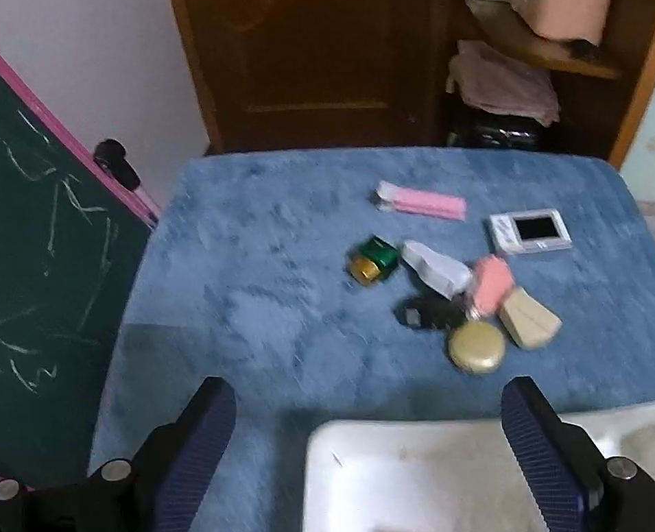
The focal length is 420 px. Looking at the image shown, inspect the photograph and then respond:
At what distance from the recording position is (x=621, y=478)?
0.06m

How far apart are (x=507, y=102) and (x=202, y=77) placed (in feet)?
3.43

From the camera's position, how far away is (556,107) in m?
0.95

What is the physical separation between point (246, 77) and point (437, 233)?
1.19m

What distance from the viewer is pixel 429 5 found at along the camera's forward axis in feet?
3.59

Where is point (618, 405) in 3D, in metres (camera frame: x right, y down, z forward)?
(0.278, 0.135, 0.319)

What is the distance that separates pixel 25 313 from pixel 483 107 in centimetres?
107.0

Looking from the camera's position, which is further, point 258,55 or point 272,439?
point 258,55

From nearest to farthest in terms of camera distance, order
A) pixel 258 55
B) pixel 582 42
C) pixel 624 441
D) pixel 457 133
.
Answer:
1. pixel 624 441
2. pixel 582 42
3. pixel 457 133
4. pixel 258 55

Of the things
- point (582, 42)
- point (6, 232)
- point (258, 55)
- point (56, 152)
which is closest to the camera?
point (6, 232)

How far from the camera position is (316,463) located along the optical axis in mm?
260

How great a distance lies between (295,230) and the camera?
1.610 ft

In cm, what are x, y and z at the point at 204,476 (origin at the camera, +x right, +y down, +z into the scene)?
(-3.1, 5.0, 9.0)

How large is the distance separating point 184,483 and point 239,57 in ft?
4.88

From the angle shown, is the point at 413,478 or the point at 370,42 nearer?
the point at 413,478

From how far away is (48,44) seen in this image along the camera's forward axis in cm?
65.6

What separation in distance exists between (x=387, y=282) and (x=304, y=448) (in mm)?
189

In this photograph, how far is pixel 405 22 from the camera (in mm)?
1158

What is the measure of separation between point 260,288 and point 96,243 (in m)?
0.32

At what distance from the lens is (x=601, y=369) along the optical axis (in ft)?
1.13

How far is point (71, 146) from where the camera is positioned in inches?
21.52

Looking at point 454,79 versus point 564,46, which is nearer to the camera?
point 564,46

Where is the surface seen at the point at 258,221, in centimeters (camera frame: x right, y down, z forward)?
(-8.4, -5.4, 50.6)
